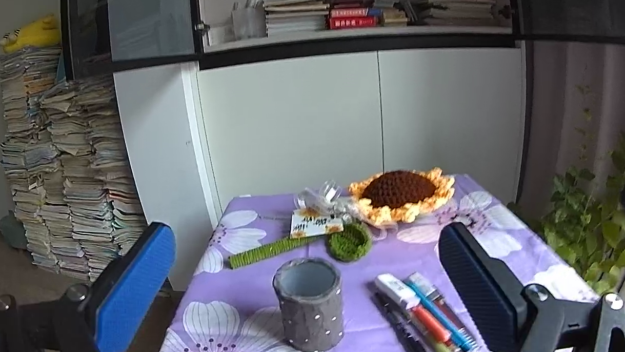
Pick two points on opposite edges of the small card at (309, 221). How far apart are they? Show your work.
Actual span ≈ 8.9 cm
Opposite edges: (291, 224), (340, 218)
Span in pixels = √((340 − 291)² + (224 − 218)²) = 49 px
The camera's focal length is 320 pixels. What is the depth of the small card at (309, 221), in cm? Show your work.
Distance = focal length × actual span / span in pixels = 320 × 8.9 / 49 = 58.1 cm
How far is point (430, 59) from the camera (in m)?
0.87
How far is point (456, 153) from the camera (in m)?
0.95
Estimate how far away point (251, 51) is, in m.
0.87
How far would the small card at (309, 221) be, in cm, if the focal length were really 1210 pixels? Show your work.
Distance = focal length × actual span / span in pixels = 1210 × 8.9 / 49 = 219.8 cm
